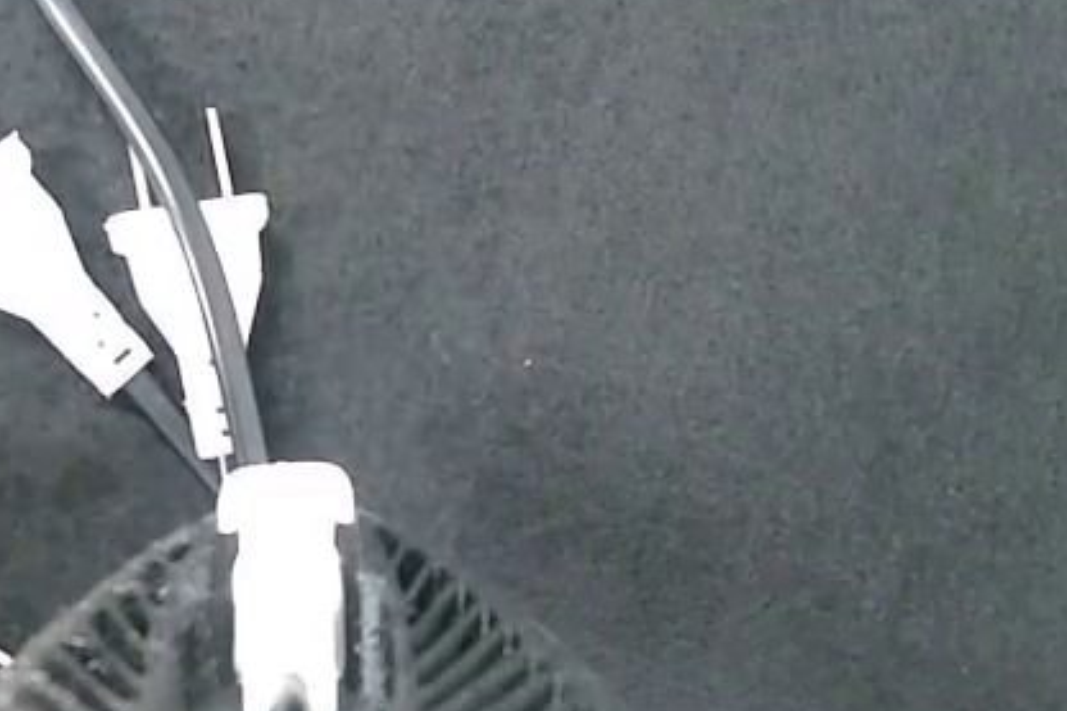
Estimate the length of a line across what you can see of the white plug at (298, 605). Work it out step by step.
Real size ≈ 1.1 cm
Endpoints: (234, 605), (342, 605)
Size in the image = 342 − 234 = 108 px
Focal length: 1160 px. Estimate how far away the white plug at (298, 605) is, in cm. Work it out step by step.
Depth = focal length × real size / size in the image = 1160 × 1.1 / 108 = 11.8 cm
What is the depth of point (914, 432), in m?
0.197
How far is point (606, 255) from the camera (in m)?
0.192
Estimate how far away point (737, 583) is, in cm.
19.2
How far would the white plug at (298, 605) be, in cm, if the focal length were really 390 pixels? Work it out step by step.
Depth = focal length × real size / size in the image = 390 × 1.1 / 108 = 4.0 cm
